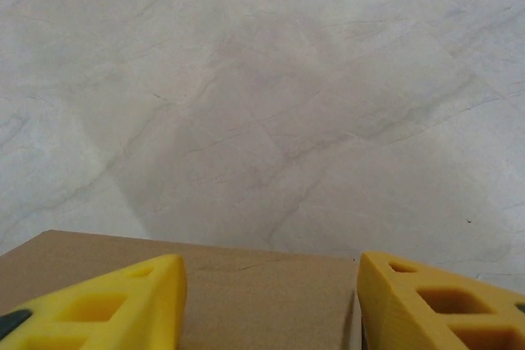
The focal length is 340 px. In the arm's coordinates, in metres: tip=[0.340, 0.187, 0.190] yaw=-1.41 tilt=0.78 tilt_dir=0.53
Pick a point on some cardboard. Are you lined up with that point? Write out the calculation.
Cardboard: pixel (253, 299)
Going straight down, the gripper lands at: (350, 246)
Offset right in the image ≈ -0.008 m
Offset up in the image ≈ -0.009 m
Image right, in the arm's axes = (cos(yaw), sin(yaw)) = (cos(-1.41), sin(-1.41)) = (0.160, -0.987)
Image up, in the arm's axes = (-sin(yaw), cos(yaw)) = (0.987, 0.160)
Move = offset right × image right + offset up × image up = -0.008 × (0.160, -0.987) + (-0.009) × (0.987, 0.160) = (-0.010, 0.006) m
Target = tip + move = (0.340, 0.187) + (-0.010, 0.006) = (0.330, 0.193) m
Length of the move = √((-0.010)² + 0.006²) = 0.012 m
Lined up (within 0.02 m)? 0.012 < 0.02, so yes
